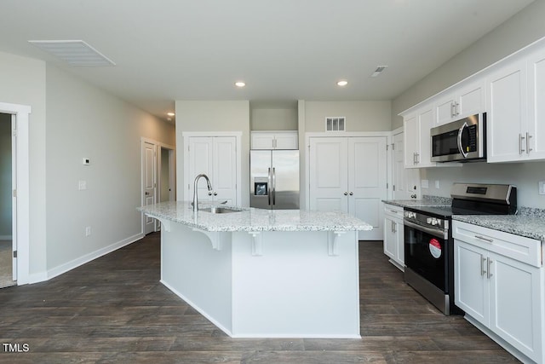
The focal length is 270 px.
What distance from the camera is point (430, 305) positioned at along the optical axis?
2555 mm

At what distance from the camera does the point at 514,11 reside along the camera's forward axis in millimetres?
2355

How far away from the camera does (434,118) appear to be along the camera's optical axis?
3037mm

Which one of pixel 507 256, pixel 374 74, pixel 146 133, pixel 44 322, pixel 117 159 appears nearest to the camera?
pixel 507 256

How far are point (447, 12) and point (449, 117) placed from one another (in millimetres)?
976

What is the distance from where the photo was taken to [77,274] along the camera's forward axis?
3.43m

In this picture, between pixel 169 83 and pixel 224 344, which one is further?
pixel 169 83

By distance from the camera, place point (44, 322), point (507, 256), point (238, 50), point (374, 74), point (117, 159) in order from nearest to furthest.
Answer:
point (507, 256)
point (44, 322)
point (238, 50)
point (374, 74)
point (117, 159)

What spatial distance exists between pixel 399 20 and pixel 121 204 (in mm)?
4952

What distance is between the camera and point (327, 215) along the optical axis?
2.22 m

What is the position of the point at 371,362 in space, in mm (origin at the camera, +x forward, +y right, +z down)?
(1784, 661, 1203)

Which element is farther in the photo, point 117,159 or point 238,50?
point 117,159

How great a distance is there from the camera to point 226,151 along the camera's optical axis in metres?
4.91

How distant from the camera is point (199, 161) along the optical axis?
16.1 feet

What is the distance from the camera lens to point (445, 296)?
237cm

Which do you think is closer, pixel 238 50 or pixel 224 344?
pixel 224 344

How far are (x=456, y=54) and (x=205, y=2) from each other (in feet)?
9.53

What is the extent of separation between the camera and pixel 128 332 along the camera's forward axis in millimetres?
2152

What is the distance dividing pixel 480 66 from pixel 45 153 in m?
5.07

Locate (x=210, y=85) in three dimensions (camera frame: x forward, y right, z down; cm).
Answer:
(412, -95, -148)

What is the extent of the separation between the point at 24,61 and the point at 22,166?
1.24 metres

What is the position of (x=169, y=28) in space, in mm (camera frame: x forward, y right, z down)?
(2586, -991, -1480)

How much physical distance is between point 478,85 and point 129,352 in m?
3.54
